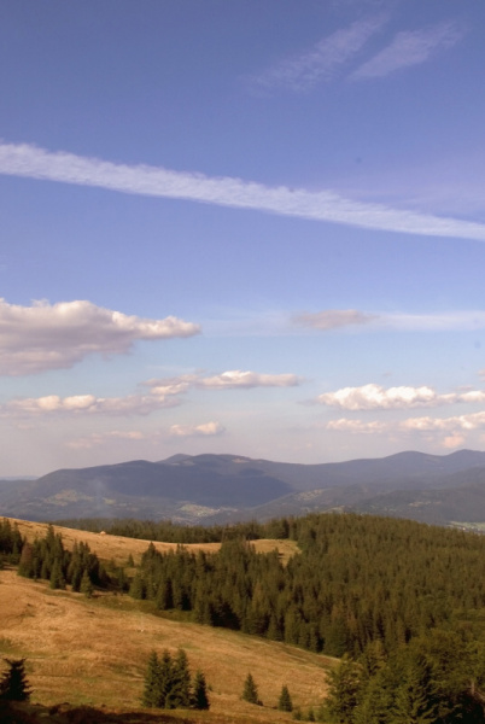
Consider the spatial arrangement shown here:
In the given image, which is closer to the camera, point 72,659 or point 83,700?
point 83,700

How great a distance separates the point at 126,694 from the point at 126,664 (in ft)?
52.9

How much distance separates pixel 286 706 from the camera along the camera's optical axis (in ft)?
228

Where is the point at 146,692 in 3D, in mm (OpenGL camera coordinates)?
(-9501, -32684, -57281)

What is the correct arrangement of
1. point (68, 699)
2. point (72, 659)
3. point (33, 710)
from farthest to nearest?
point (72, 659) > point (68, 699) > point (33, 710)

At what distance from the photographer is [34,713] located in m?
42.6

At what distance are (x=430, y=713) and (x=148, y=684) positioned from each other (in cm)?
2981

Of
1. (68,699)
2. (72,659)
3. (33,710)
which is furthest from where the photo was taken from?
(72,659)

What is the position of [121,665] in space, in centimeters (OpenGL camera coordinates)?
(-1604, -4014, -7650)

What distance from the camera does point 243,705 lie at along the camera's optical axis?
66250 millimetres

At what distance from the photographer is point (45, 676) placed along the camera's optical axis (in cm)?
6544

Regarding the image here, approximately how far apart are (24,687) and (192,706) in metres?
18.0

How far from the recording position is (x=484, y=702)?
76125mm

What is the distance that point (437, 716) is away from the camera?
62.5m

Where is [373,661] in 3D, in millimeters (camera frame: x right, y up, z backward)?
(17543, -40179, -77500)

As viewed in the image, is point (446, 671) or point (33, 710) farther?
point (446, 671)

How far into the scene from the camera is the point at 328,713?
65250 mm

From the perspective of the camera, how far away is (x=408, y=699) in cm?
6034

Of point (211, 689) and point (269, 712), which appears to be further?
point (211, 689)

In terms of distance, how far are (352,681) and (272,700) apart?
12.5 m

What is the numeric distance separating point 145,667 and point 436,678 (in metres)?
37.5

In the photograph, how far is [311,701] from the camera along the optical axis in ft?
248

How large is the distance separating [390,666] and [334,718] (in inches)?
356
